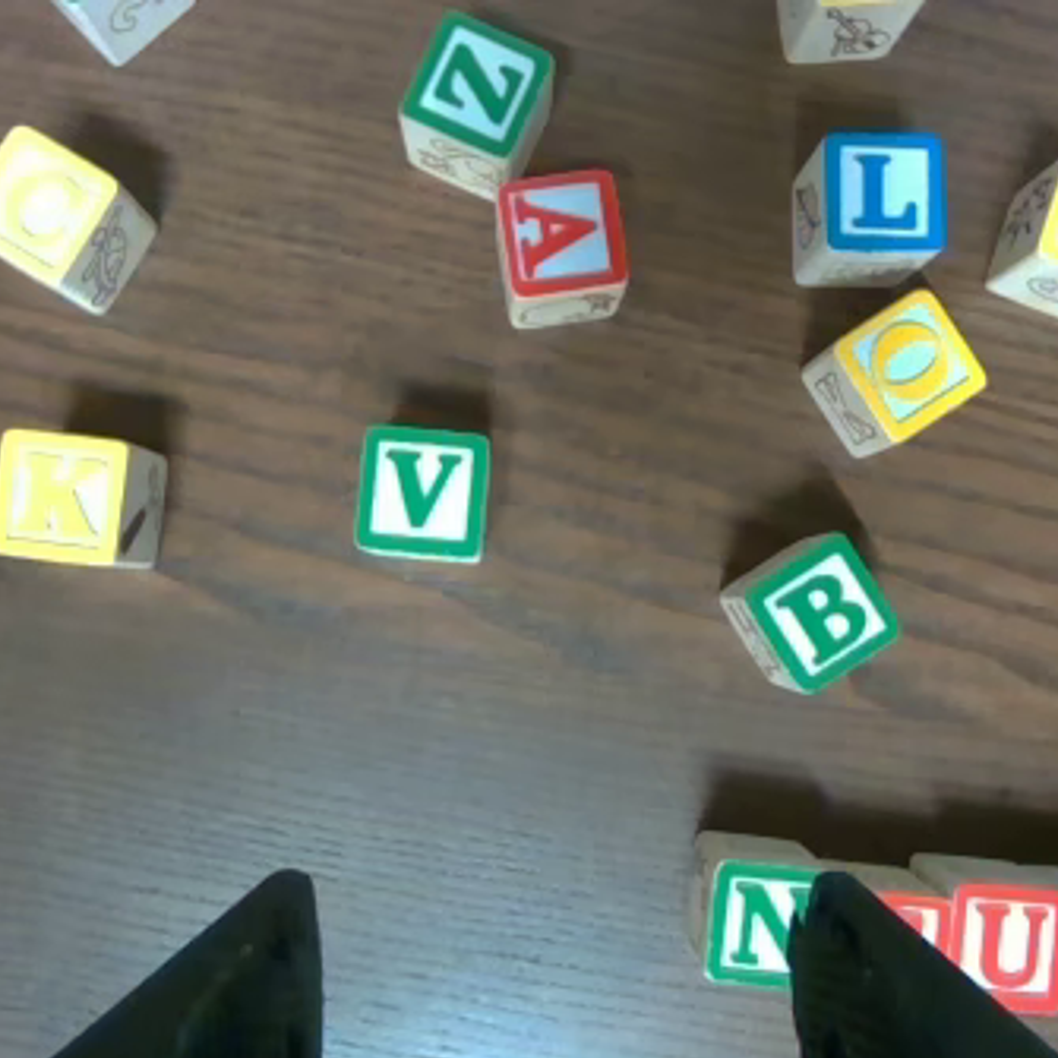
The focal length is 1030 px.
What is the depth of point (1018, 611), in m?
0.284
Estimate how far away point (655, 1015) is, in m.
0.276
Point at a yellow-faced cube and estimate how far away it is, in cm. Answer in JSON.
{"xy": [77, 516], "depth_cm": 24.2}
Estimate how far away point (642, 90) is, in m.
0.283
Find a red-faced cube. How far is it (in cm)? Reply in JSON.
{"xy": [560, 235], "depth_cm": 25.0}
